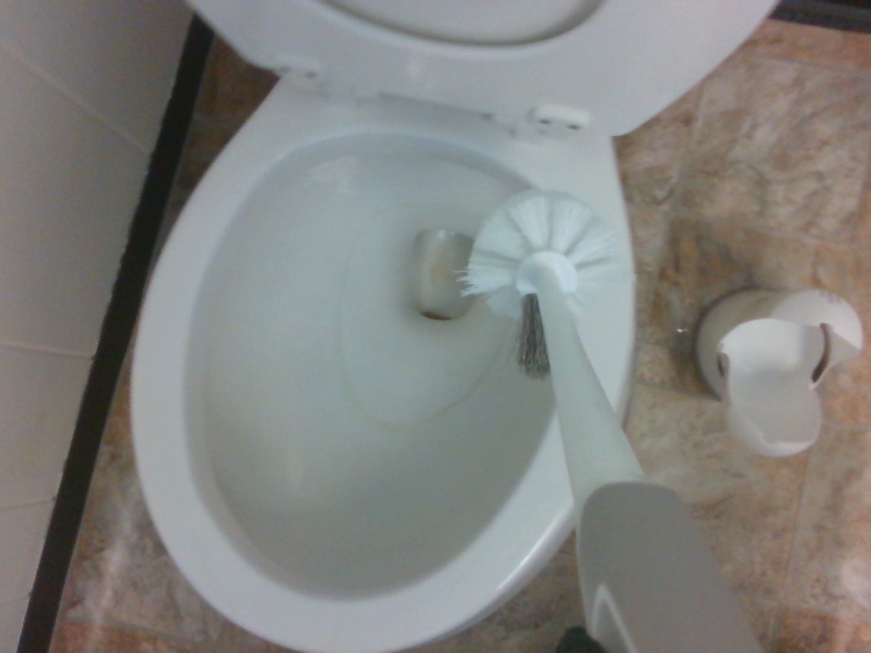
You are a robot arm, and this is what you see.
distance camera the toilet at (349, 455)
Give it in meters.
0.732 m
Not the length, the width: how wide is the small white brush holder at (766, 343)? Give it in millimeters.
137 mm
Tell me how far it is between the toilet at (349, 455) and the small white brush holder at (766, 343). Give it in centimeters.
41.0 cm
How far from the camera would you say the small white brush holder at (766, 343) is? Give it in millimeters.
795 mm
